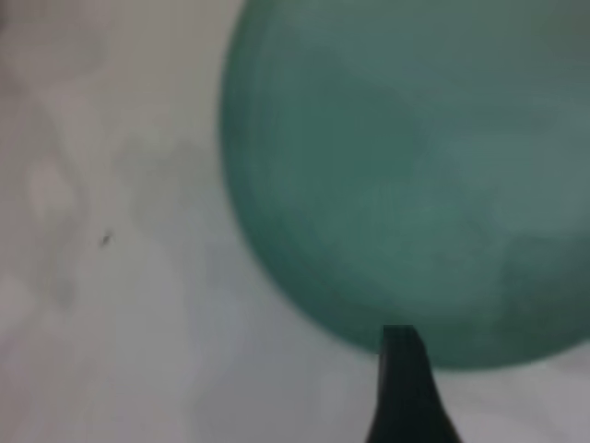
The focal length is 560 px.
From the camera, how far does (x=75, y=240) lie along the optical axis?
0.348m

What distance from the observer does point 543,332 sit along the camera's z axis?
22.8cm

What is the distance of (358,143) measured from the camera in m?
0.259

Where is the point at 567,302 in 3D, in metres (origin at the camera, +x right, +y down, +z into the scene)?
(0.109, 0.030, 0.223)

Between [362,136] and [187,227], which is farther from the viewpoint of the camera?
[187,227]

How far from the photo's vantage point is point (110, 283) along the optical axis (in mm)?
337

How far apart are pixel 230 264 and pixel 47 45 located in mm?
182

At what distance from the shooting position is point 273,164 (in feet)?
0.913

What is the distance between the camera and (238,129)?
11.23 inches

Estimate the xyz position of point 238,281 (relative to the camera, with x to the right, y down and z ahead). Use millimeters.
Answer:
(-27, 29, 296)

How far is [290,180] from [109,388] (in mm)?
178

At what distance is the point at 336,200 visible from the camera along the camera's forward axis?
26.6 cm

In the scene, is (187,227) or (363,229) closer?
(363,229)

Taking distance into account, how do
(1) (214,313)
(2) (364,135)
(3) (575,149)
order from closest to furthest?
(3) (575,149)
(2) (364,135)
(1) (214,313)

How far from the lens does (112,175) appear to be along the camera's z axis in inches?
13.02

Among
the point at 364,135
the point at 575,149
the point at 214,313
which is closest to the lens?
the point at 575,149

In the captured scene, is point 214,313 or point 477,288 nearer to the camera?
point 477,288

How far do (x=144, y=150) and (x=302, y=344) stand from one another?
0.461 feet

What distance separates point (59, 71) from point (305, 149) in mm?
174

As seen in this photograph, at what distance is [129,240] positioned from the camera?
328mm

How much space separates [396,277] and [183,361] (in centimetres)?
13.5

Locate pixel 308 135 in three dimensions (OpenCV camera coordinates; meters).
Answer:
(0.009, -0.044, 0.270)

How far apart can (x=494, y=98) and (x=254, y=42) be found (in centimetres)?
11.6
